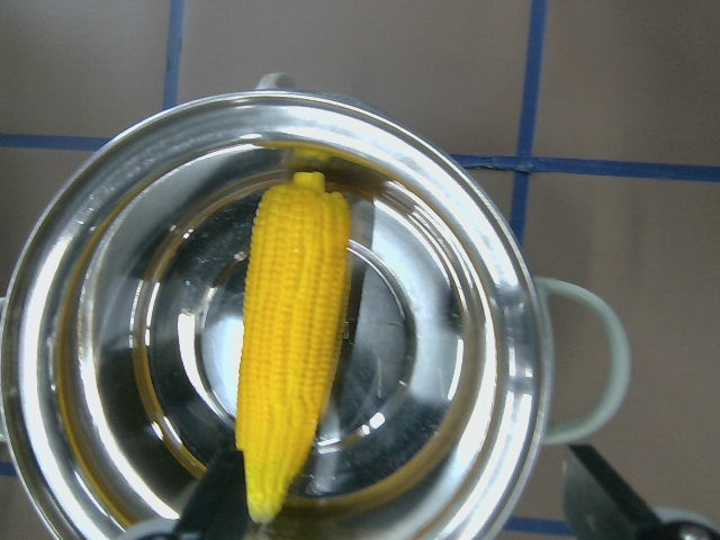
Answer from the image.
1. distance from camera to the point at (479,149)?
34.3 cm.
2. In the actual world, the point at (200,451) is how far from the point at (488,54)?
30.6 cm.
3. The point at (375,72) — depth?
34.8 cm.
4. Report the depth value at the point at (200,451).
30.4 cm.
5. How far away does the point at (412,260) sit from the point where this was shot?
29.0 cm.
